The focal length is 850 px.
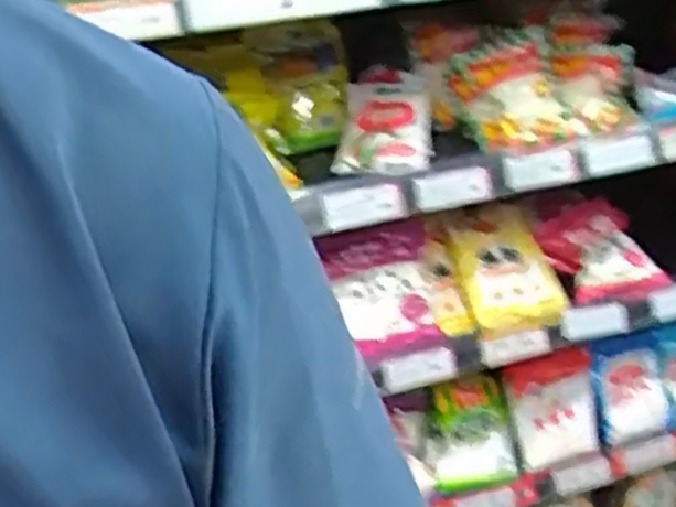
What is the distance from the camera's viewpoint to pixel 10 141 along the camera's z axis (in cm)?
18.5

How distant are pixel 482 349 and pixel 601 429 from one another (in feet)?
0.93

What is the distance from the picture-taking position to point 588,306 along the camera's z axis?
3.714 feet

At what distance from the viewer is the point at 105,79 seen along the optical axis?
0.687 feet

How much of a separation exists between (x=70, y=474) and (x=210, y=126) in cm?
9.1

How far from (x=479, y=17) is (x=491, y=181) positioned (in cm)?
26.6

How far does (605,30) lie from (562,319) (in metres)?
0.38

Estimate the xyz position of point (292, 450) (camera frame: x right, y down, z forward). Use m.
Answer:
(-0.013, 0.057, 0.244)

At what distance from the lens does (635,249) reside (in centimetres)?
115.9

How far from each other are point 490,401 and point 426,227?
11.43 inches

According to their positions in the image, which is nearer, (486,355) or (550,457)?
(486,355)

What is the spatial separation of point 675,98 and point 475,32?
0.28 m

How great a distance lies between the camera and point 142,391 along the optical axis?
0.635ft

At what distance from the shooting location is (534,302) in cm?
113.4

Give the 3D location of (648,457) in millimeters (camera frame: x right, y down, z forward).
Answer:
(468, 308, 1261)

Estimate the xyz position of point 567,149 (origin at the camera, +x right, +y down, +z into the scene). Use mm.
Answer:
(279, -127, 1021)

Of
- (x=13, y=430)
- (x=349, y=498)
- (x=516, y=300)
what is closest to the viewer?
(x=13, y=430)

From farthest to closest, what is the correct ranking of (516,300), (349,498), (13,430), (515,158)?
(516,300), (515,158), (349,498), (13,430)

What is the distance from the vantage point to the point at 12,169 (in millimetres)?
184

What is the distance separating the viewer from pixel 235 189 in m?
0.21

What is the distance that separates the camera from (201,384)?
0.663 feet

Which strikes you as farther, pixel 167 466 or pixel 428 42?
pixel 428 42

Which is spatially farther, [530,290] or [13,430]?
[530,290]
